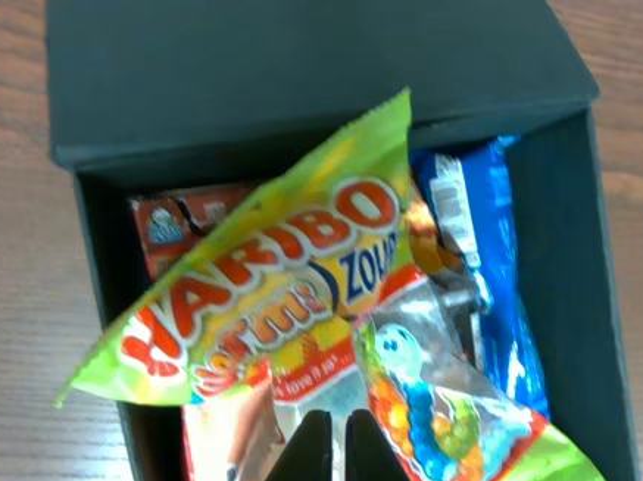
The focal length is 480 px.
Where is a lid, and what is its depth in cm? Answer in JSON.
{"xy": [180, 74], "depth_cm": 16.7}
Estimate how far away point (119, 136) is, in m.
0.15
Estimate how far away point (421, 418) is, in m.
0.17
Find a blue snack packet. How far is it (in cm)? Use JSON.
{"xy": [461, 183], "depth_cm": 21.5}
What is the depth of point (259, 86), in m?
0.17
